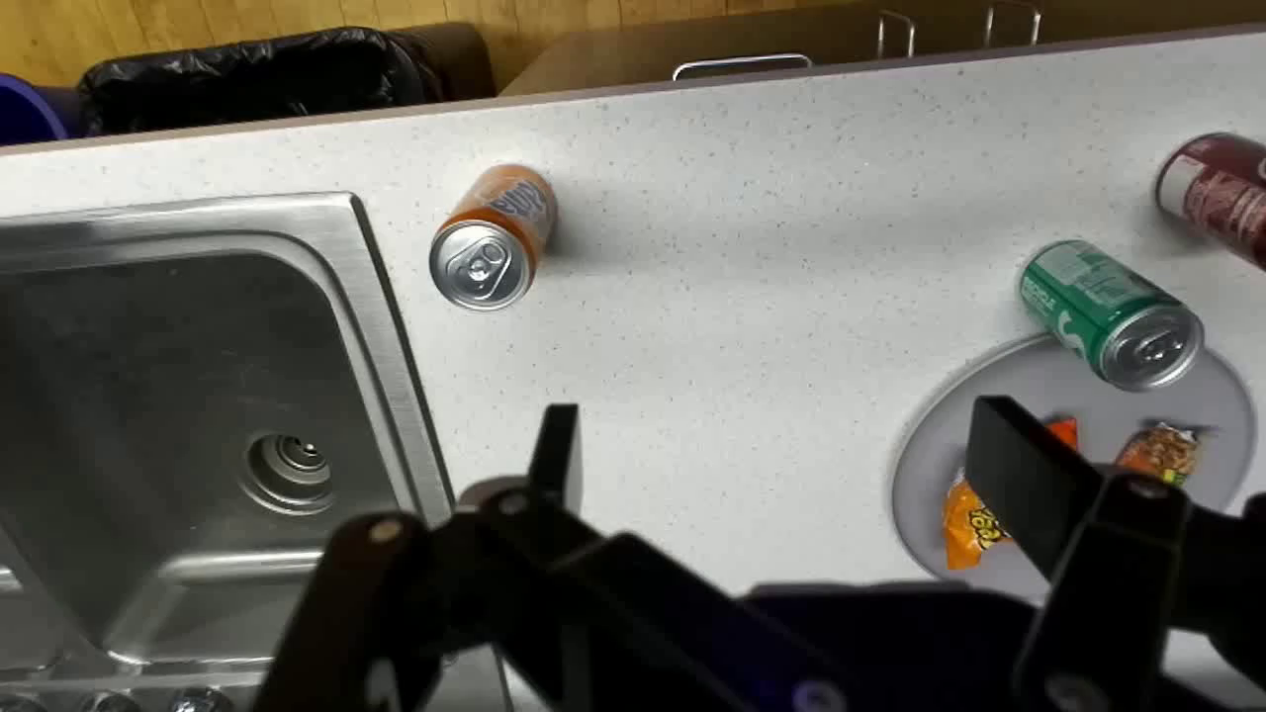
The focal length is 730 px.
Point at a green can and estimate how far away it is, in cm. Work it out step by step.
Pixel: (1113, 311)
Endpoints: (1080, 355), (1138, 274)
Size in the image = sqrt((1138 - 1080)^2 + (355 - 274)^2) = 100 px
Actual size: about 5.6 cm
Distance = focal length * actual size / size in the image = 730 * 5.6 / 100 = 40.9 cm
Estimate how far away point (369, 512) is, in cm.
66.8
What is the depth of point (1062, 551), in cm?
12.8
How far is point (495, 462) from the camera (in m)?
0.571
